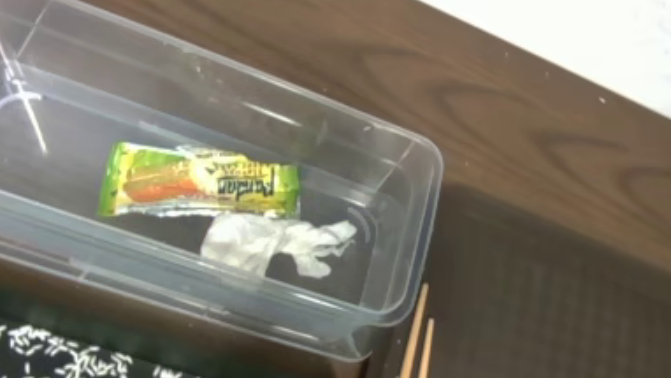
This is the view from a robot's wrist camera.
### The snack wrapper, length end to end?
It's 13.1 centimeters long.

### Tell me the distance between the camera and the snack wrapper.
It's about 41.0 centimeters away.

